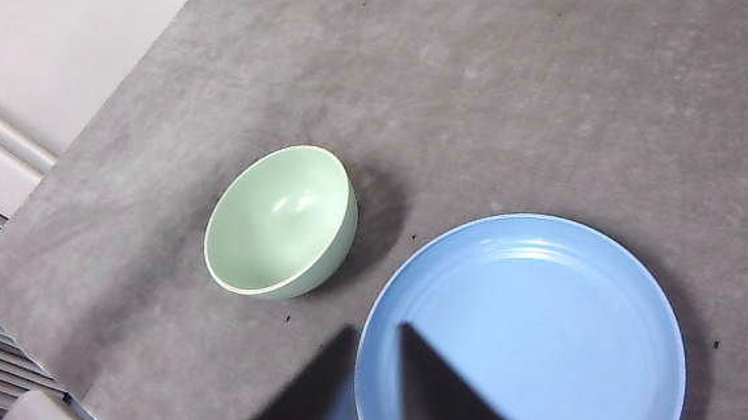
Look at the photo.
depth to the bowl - 0.534 m.
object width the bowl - 0.134 m.
